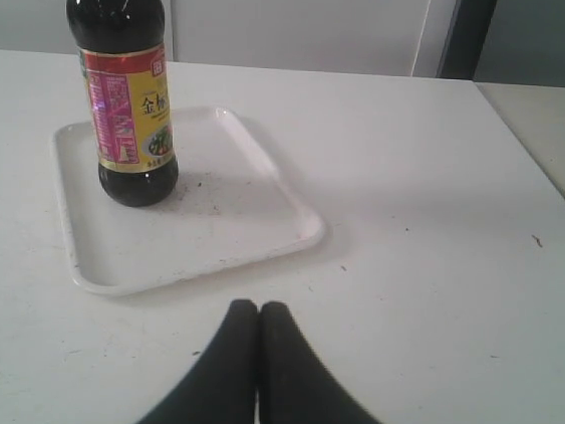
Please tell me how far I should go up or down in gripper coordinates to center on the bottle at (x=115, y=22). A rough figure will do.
Move the gripper 7 cm up.
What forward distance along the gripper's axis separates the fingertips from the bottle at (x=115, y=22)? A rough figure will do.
Roughly 24 cm ahead of the tips.
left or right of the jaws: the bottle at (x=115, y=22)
The bottle at (x=115, y=22)? left.
